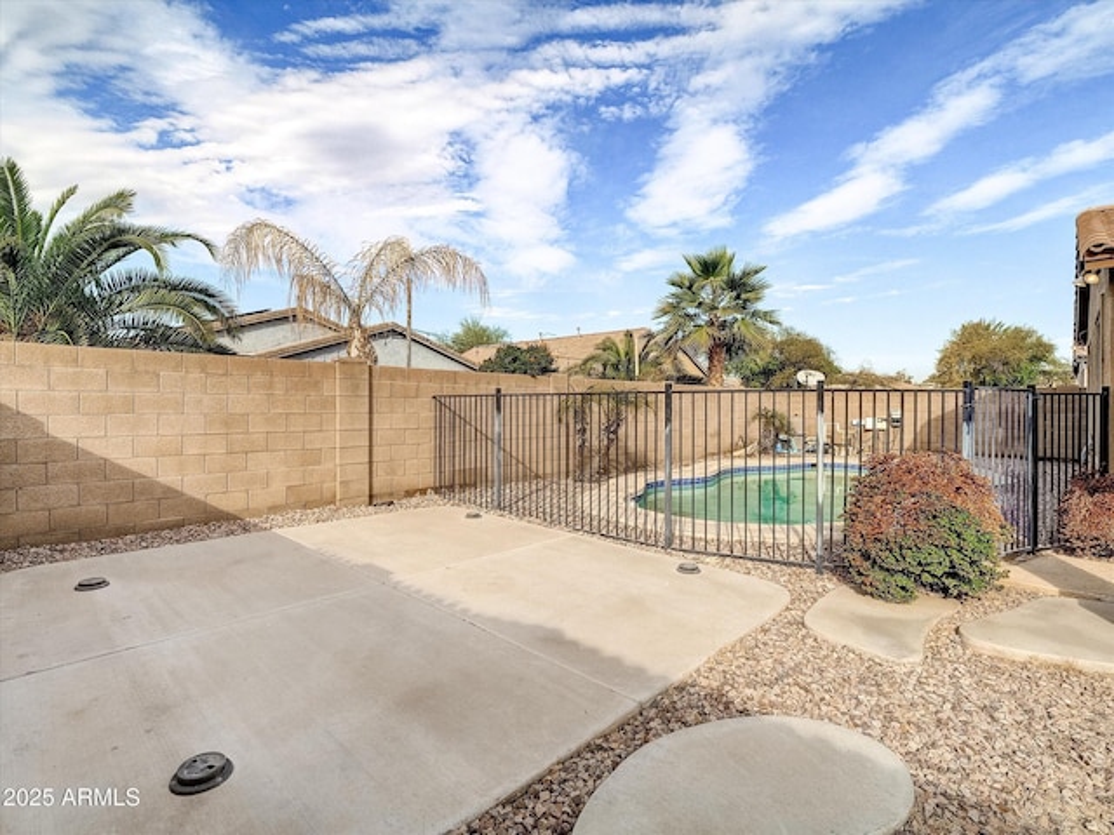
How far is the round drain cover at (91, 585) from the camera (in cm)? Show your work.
Endpoints: (74, 587), (109, 582)
True size ~ 27.0 cm
Size in the image = sqrt((109 - 74)**2 + (587 - 582)**2) = 35 px
Focal length ~ 540 px
Depth = focal length * true size / size in the image = 540 * 27.0 / 35 = 416.6 cm
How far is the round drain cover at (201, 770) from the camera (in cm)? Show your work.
Endpoints: (168, 785), (233, 763)
True size ~ 25.2 cm
Size in the image = sqrt((233 - 168)**2 + (785 - 763)**2) = 69 px
Depth = focal length * true size / size in the image = 540 * 25.2 / 69 = 197.2 cm
